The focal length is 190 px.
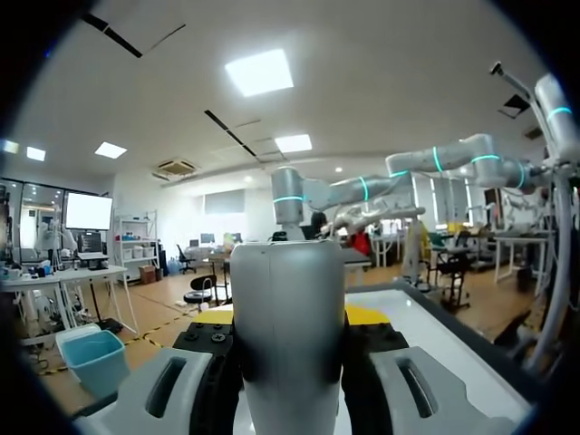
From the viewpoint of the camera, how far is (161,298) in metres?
2.467

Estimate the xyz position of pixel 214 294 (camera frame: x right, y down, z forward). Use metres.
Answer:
(-1.085, 0.961, 2.320)

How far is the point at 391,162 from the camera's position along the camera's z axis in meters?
0.691

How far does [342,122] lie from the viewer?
2.614 m

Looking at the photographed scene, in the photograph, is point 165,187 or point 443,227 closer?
point 443,227

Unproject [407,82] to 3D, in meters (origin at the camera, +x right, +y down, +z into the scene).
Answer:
(1.326, -1.672, 1.488)

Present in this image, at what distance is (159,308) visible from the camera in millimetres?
2068

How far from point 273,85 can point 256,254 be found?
223.2cm

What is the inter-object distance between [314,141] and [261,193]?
7.478 feet

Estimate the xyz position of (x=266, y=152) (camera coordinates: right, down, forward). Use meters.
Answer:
(-0.554, -1.440, 3.654)

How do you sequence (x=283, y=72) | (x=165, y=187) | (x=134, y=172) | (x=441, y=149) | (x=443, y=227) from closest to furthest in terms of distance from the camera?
1. (x=441, y=149)
2. (x=283, y=72)
3. (x=134, y=172)
4. (x=443, y=227)
5. (x=165, y=187)

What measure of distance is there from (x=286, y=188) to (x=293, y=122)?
2459 millimetres

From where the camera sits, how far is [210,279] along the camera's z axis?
1.660 metres

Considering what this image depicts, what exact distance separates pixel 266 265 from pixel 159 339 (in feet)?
7.125

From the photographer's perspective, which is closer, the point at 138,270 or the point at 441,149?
the point at 441,149

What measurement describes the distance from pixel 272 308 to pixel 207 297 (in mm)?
1906

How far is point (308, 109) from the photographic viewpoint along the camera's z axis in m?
2.278

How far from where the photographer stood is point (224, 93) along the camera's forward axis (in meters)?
1.758

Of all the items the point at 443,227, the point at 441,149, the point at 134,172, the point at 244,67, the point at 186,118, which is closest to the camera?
the point at 441,149

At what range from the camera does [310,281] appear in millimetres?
71

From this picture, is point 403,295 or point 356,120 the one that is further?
point 356,120

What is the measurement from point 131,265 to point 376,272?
5.526 metres

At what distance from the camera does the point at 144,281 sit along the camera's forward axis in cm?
317.4
